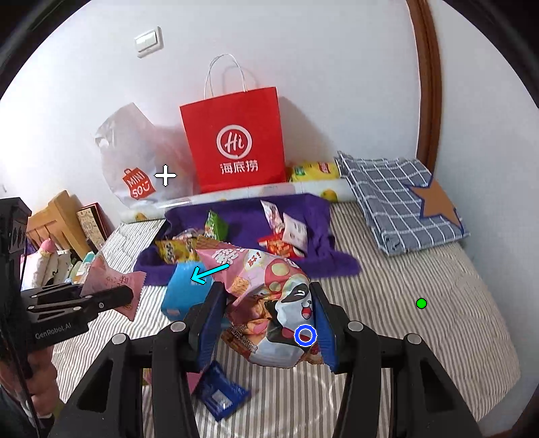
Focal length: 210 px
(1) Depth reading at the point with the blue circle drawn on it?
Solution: Around 9.4 centimeters
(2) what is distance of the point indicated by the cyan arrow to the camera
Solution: Around 25.9 centimeters
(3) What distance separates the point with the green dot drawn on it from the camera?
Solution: Around 23.6 centimeters
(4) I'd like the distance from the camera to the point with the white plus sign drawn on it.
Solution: Around 47.7 centimeters
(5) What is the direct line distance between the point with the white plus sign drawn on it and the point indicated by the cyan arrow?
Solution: Around 34.5 centimeters
